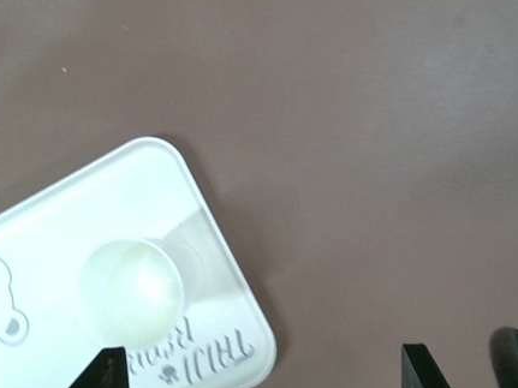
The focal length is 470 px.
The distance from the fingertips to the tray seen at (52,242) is 30.0 cm.
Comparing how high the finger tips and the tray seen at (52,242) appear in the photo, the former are lower.
